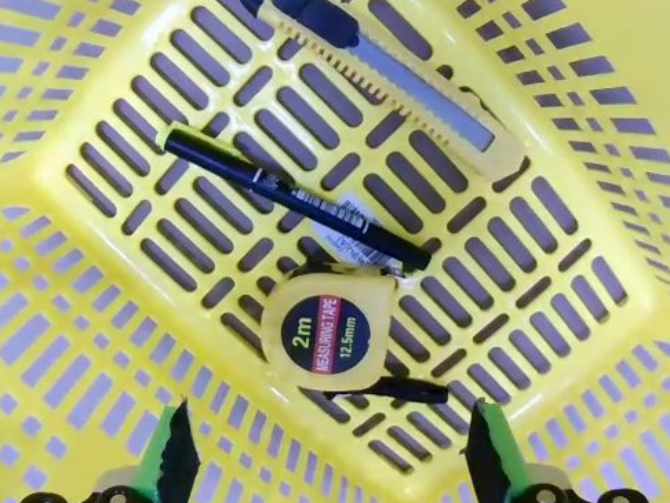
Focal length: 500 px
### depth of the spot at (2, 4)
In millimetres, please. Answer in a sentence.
The range from the camera to the spot at (2, 4) is 116 millimetres.

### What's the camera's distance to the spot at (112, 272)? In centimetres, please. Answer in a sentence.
The spot at (112, 272) has a depth from the camera of 22.6 centimetres.

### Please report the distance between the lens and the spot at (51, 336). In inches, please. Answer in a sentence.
Relative to the camera, the spot at (51, 336) sits at a depth of 6.8 inches.

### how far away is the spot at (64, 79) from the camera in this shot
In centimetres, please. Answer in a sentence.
The distance between the lens and the spot at (64, 79) is 18.0 centimetres.

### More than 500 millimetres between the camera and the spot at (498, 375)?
no

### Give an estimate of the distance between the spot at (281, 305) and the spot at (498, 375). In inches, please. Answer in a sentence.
The estimated distance from the spot at (498, 375) to the spot at (281, 305) is 4.8 inches.

